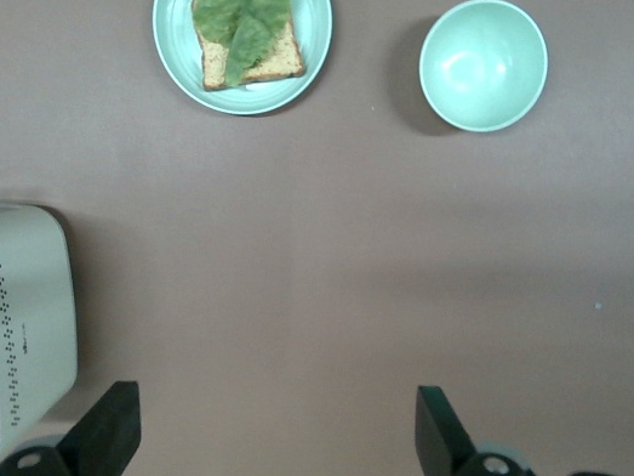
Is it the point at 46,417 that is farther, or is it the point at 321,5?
the point at 46,417

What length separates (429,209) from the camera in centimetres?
57.6

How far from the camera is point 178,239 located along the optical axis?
57.9cm

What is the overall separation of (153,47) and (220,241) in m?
0.24

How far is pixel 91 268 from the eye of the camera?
0.58 m

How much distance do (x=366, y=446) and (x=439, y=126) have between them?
16.69 inches

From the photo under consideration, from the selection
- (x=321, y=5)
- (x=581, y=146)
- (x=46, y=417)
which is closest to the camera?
(x=321, y=5)

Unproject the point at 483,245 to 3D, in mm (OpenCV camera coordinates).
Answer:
(206, 10, 585)

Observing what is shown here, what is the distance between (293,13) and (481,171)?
0.943 feet

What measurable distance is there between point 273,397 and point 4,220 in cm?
37.8

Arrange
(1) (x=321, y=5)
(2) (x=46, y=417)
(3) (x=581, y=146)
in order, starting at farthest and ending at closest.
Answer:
1. (2) (x=46, y=417)
2. (3) (x=581, y=146)
3. (1) (x=321, y=5)

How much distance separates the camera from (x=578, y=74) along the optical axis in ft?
1.81

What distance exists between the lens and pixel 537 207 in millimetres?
578

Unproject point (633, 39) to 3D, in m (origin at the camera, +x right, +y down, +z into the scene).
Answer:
(0.367, -0.230, 0.546)

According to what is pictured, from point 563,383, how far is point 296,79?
0.51m

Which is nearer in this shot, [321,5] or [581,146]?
[321,5]

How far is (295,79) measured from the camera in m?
0.54

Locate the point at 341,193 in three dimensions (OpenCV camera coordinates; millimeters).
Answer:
(29, -54, 572)

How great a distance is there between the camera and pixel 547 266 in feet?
1.94

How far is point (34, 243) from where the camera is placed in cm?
50.1

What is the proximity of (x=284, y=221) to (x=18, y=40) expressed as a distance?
0.38 metres

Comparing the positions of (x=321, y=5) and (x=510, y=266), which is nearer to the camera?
(x=321, y=5)

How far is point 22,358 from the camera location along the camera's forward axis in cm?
47.0
